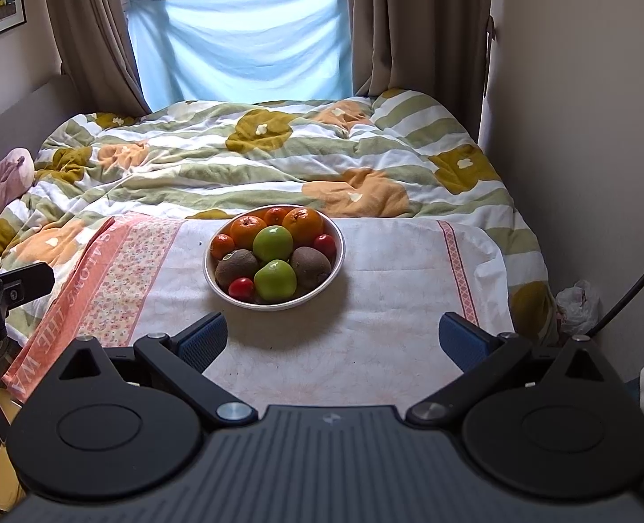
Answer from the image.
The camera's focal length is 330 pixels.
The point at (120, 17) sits 107.2 cm from the camera.
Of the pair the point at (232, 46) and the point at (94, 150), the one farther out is the point at (232, 46).
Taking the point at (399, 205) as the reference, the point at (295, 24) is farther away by 44.4 cm.
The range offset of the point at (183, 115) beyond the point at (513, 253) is 62.3 cm.
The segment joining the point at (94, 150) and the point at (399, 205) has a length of 118.0 cm.
